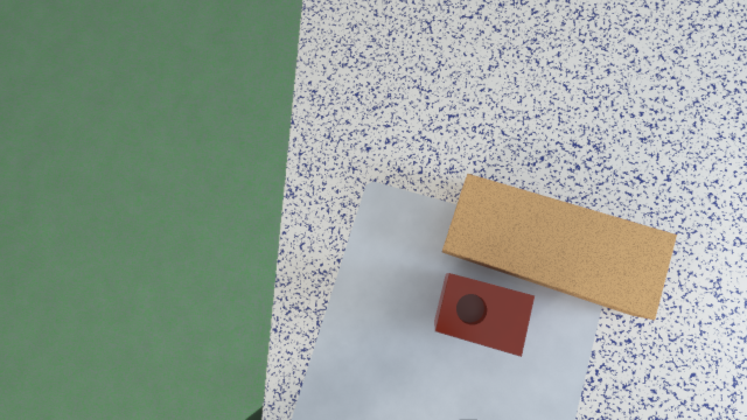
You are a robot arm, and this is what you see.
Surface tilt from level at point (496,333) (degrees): 0
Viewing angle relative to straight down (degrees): 12
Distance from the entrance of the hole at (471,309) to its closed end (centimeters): 1.9
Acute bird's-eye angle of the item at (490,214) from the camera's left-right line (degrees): 19
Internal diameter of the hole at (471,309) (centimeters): 2.5
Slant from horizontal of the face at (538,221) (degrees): 0
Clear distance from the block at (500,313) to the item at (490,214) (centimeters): 1.4
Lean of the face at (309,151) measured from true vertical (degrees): 90
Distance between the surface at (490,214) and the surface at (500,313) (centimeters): 9.3
